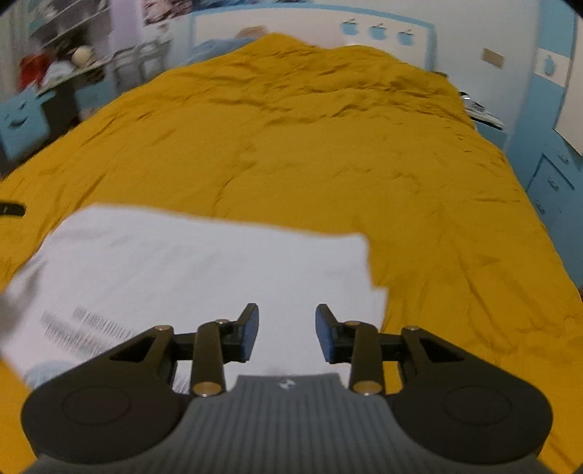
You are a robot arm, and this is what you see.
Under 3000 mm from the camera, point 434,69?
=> Yes.
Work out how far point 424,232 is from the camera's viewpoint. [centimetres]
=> 36.2 cm from the camera.
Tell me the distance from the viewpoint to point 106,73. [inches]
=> 49.3 in.
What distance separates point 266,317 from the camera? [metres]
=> Its depth is about 0.273 m.
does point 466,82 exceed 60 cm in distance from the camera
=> Yes.
